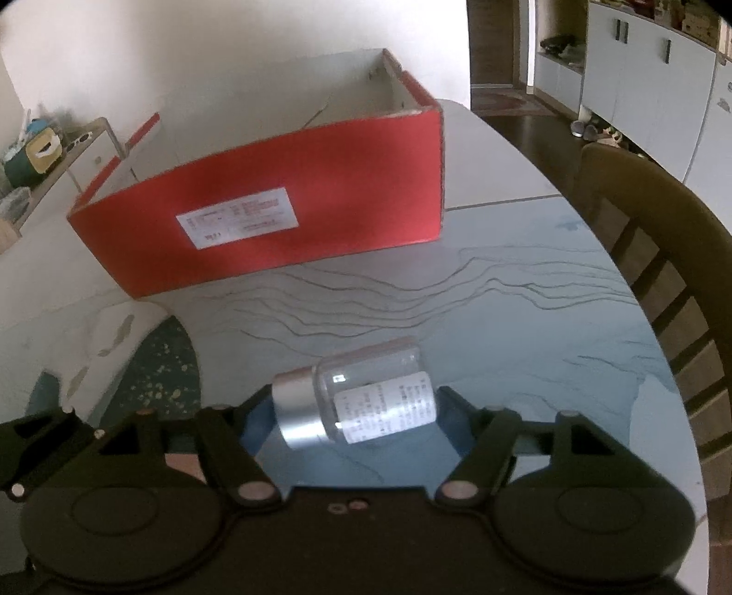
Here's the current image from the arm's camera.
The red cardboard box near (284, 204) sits 204 millimetres from the camera.
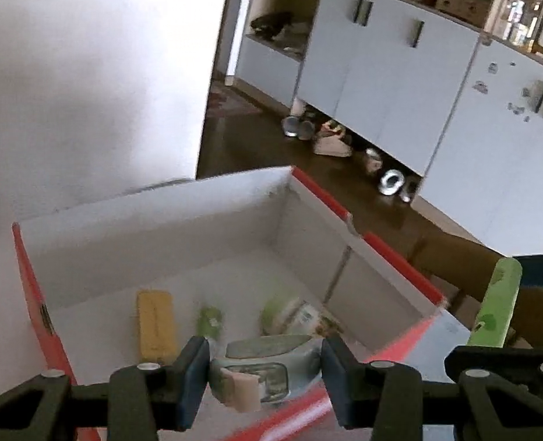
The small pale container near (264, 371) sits 121 millimetres from the camera.
